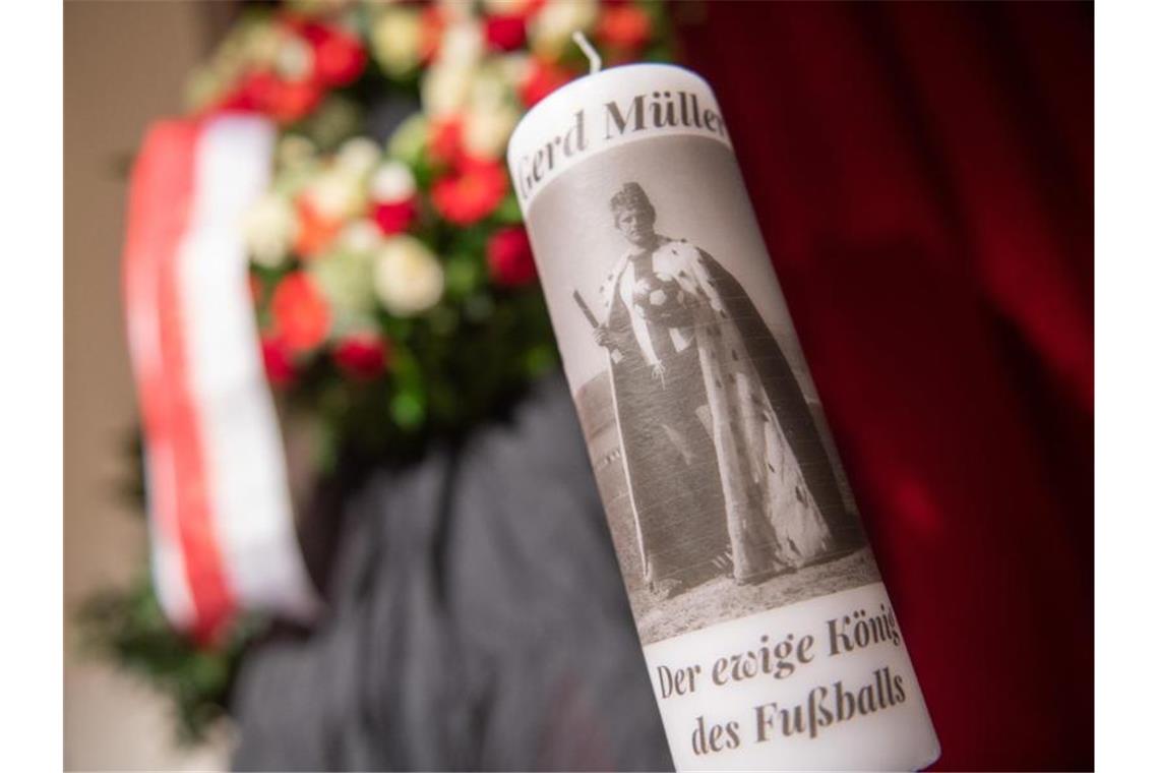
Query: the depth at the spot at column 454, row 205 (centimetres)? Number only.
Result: 86.3
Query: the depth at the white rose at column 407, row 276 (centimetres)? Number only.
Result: 84.1
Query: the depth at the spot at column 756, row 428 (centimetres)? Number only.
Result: 45.9
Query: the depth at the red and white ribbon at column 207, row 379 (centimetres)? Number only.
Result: 92.0
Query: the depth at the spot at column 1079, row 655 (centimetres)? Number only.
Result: 63.4
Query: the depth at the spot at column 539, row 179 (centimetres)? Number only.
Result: 48.6
